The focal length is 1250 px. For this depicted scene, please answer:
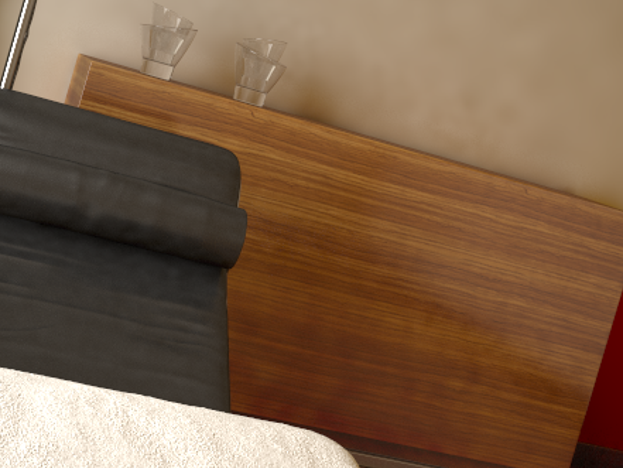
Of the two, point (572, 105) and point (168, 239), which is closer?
point (168, 239)

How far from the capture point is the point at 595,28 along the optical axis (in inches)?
158

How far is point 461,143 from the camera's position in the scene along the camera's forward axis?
3959mm

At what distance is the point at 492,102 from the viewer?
3959 mm

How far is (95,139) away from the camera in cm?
265

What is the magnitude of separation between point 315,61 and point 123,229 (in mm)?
1425

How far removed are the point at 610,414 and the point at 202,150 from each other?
2.12 meters

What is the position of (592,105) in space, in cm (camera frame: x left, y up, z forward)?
(-93, 42, 405)

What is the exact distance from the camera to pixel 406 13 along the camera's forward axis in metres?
3.83

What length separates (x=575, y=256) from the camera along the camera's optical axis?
364cm

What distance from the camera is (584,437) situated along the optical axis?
426cm

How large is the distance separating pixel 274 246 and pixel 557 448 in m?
1.08

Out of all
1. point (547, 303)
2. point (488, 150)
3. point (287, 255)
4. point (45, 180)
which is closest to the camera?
point (45, 180)

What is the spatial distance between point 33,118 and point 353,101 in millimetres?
1423

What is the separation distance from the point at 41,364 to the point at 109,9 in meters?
1.59

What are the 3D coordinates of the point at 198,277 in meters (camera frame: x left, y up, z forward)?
(0.23, -0.09, 2.61)

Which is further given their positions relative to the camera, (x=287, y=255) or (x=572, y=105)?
(x=572, y=105)

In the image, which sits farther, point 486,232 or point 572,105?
point 572,105

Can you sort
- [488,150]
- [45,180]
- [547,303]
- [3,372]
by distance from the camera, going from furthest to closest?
1. [488,150]
2. [547,303]
3. [45,180]
4. [3,372]

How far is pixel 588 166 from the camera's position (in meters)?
4.09

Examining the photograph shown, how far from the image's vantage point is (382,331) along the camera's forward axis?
11.6 feet

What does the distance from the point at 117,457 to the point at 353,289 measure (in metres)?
1.97

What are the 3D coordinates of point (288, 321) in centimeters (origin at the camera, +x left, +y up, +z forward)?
(6, -24, 345)
